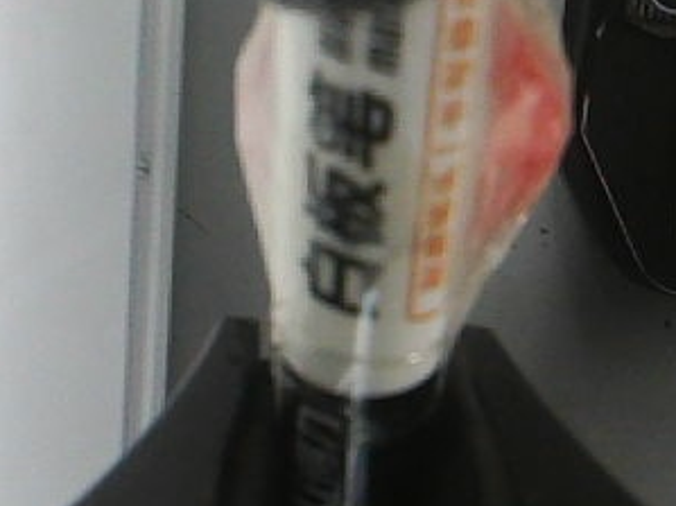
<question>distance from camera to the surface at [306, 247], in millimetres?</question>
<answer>93 mm</answer>
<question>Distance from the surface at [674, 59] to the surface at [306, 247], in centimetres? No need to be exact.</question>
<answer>85 cm</answer>
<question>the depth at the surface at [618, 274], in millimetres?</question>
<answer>1069 mm</answer>
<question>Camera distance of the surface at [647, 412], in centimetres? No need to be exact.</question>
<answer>111 cm</answer>
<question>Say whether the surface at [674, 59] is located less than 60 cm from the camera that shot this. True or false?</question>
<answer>false</answer>
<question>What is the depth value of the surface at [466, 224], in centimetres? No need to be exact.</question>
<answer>9 cm</answer>
